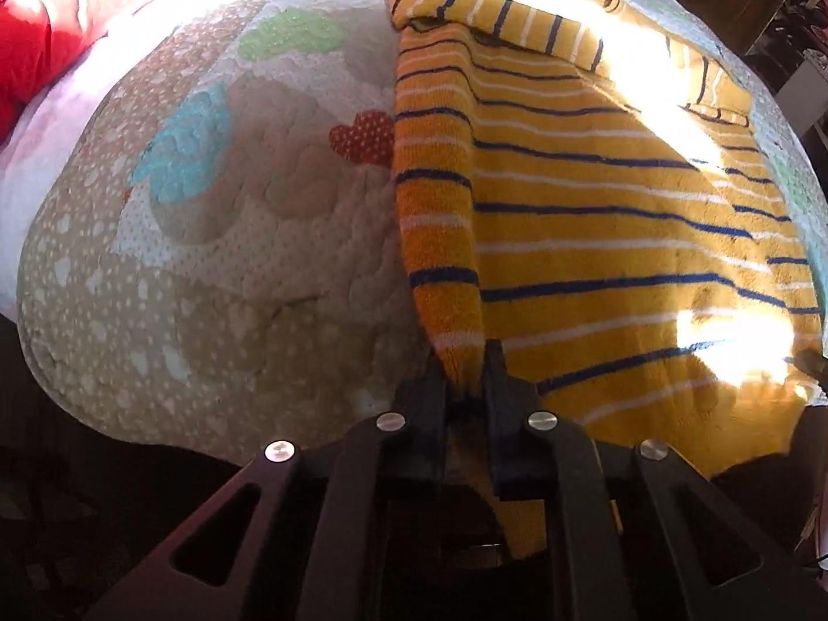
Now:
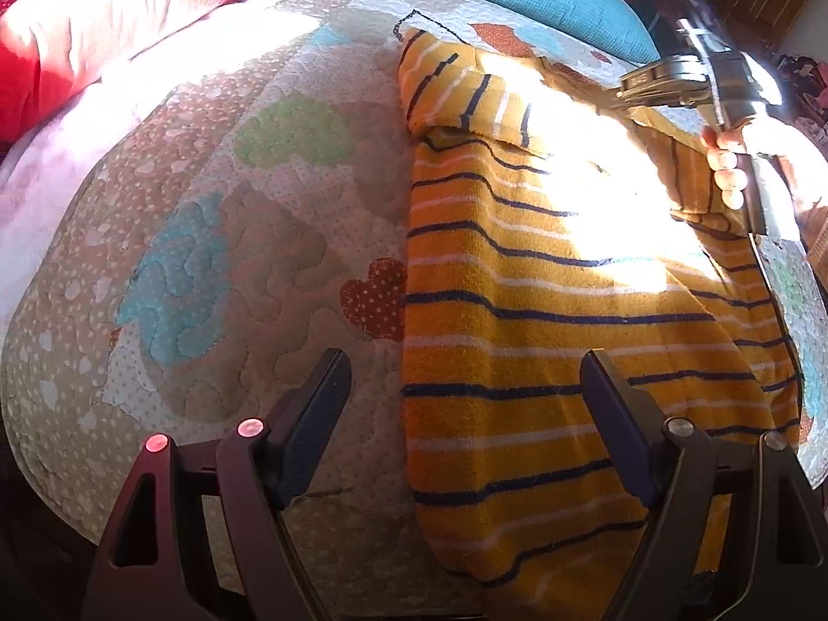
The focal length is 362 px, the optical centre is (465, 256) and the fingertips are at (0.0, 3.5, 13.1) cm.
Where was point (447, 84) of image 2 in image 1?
out of view
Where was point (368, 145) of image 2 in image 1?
[358, 37]
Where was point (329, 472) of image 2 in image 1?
[306, 277]
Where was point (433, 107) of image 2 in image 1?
[415, 1]
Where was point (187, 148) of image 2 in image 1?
[195, 58]
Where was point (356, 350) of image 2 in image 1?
[339, 173]
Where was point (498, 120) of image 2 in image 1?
[476, 10]
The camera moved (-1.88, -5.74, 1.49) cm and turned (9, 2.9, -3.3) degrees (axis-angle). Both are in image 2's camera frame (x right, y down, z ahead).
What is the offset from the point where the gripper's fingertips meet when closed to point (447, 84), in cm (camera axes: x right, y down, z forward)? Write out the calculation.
In image 1: out of view, so can't triangulate
Estimated depth: about 26.0 cm
Right of the camera: about -1.4 cm
Down from the camera: about -13.4 cm
From the fingertips = (right, down, depth) - fingertips = (-1.4, -13.4, 26.0) - (0.0, 3.5, 13.1) = (-1.4, -16.9, 12.9) cm
Between the fingers? no
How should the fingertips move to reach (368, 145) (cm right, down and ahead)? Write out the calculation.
In image 1: (358, 37)
Lens distortion: too large to triangulate
Estimated depth: about 23.4 cm
Right of the camera: about -6.7 cm
Down from the camera: about -7.5 cm
From the fingertips = (right, down, depth) - fingertips = (-6.7, -7.5, 23.4) - (0.0, 3.5, 13.1) = (-6.7, -11.0, 10.3) cm
Between the fingers? no
